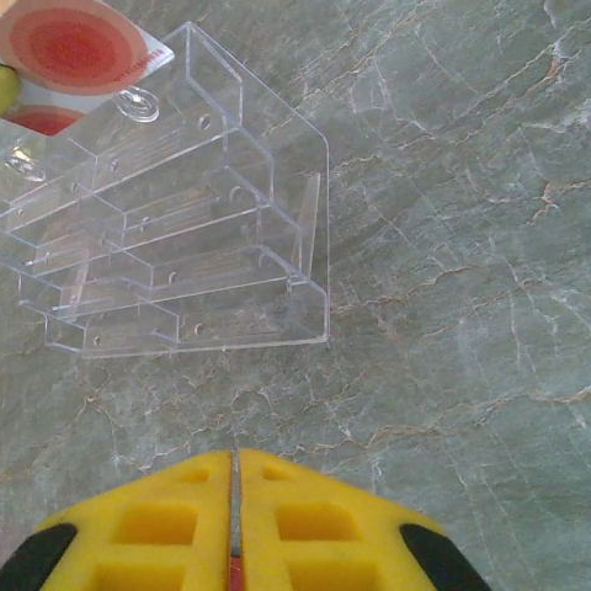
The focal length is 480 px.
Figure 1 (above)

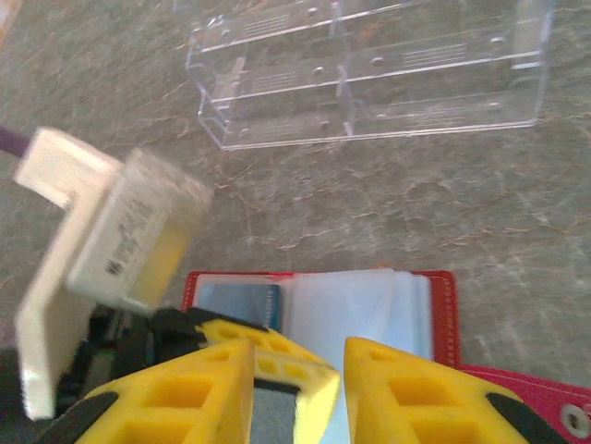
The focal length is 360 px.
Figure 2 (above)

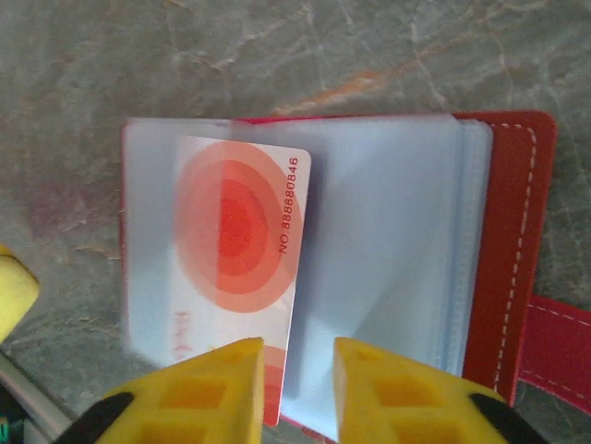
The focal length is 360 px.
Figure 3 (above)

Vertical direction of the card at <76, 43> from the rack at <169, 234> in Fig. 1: up
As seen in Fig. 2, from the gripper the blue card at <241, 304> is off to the left.
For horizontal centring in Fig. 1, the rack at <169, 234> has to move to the right.
